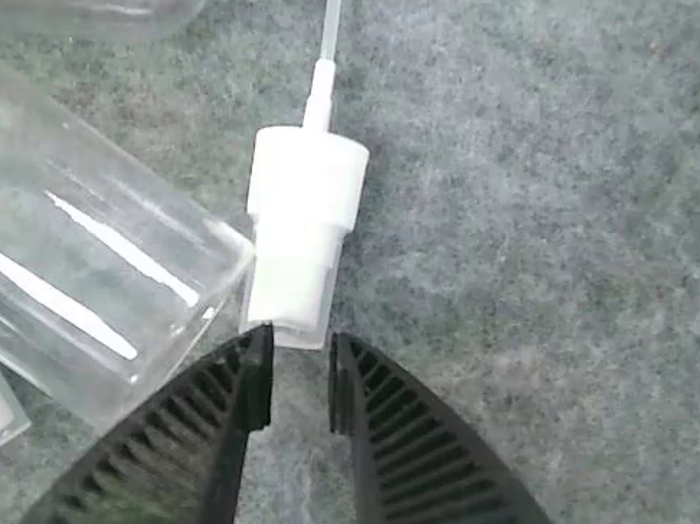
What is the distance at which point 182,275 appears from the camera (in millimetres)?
143

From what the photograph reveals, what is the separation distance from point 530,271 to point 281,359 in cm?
5.7

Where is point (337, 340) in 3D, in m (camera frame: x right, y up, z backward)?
(-0.002, -0.015, -0.128)

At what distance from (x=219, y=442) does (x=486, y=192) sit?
0.080 meters

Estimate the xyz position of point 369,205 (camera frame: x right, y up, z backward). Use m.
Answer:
(0.004, 0.013, -0.144)

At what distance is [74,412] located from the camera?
14.0 cm

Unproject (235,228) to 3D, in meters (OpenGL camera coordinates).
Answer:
(-0.025, 0.007, -0.143)

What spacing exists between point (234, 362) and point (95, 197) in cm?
5.5

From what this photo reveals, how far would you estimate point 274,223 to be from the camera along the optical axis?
12.8cm

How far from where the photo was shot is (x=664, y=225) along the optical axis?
0.468 feet

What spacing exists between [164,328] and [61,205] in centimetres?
3.7

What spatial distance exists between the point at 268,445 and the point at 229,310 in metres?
0.030

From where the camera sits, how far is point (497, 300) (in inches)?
5.58

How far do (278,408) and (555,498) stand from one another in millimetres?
61

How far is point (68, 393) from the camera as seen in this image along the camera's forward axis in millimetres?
141

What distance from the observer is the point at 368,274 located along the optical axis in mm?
142

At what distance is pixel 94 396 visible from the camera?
141 mm

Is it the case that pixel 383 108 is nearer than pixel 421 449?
No

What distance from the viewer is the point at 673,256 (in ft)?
0.466

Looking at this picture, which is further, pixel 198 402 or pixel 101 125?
pixel 101 125
